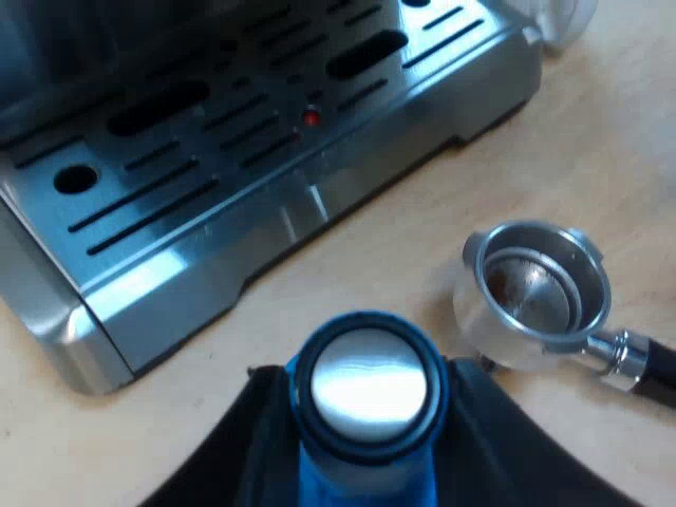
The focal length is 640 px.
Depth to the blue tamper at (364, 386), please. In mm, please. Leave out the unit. 101
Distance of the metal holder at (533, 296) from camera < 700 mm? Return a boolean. true
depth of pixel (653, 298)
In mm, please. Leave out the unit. 347
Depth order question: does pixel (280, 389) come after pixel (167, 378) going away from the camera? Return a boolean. false
